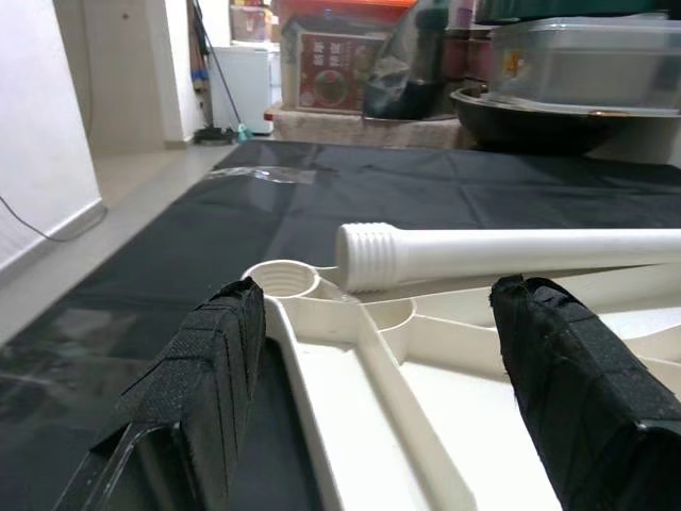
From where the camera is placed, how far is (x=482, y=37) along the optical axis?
3.567 ft

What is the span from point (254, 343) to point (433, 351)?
0.584 feet

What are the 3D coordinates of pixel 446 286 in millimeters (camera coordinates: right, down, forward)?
(67, 23, 281)

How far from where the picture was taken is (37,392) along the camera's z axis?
0.244m

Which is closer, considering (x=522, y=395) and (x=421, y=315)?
(x=522, y=395)

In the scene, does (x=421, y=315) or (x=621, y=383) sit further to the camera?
(x=421, y=315)

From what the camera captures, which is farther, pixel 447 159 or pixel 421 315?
pixel 447 159

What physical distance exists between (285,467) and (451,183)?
50.6 cm

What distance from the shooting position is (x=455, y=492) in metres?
0.174

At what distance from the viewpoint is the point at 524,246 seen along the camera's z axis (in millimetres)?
277

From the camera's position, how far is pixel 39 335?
29.0 centimetres

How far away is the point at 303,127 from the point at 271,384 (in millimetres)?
968

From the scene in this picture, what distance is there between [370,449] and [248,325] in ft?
0.448

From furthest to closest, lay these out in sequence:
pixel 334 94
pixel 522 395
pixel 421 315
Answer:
pixel 334 94 > pixel 421 315 > pixel 522 395

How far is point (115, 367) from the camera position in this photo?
26.3cm

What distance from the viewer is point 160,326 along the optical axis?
30.1 cm

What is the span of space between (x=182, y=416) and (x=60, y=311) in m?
0.318

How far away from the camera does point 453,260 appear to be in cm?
26.6

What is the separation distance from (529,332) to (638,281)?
285 mm

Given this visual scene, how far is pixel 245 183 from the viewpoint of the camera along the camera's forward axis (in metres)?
0.583

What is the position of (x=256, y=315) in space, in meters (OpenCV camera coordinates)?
(-0.020, 0.015, 0.102)

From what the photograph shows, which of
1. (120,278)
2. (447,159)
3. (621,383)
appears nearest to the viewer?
(621,383)

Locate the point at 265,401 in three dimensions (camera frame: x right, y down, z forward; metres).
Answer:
(-0.043, 0.082, 0.236)
